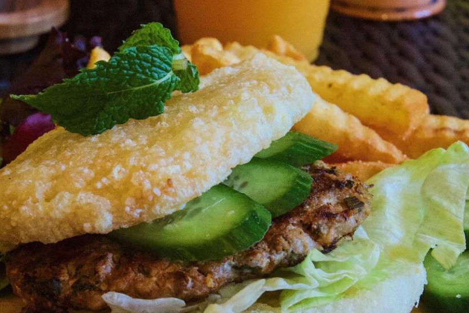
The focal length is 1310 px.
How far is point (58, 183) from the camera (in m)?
0.39
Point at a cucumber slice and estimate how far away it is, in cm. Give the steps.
Pixel: (202, 228)
Edges: (111, 236), (269, 214)
Apparent size = √((269 - 111)² + (236 - 214)²) = 160 px
Real size ≈ 4.8 cm
Depth = focal length × real size / apparent size = 1310 × 4.8 / 160 = 39.3 cm
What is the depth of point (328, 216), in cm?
41.2
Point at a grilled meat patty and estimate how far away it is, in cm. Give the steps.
Pixel: (169, 278)
Edges: (16, 293), (369, 209)
Apparent size = √((369 - 16)² + (293 - 209)²) = 363 px
Real size ≈ 11.0 cm
Depth = focal length × real size / apparent size = 1310 × 11.0 / 363 = 39.7 cm
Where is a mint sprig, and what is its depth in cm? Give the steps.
Pixel: (120, 85)
Edges: (46, 113), (185, 57)
Apparent size = √((185 - 46)² + (113 - 57)²) = 150 px
Real size ≈ 4.6 cm
Depth = focal length × real size / apparent size = 1310 × 4.6 / 150 = 40.2 cm
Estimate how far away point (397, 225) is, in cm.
44.1
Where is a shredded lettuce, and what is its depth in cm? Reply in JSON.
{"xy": [360, 257], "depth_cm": 41.5}
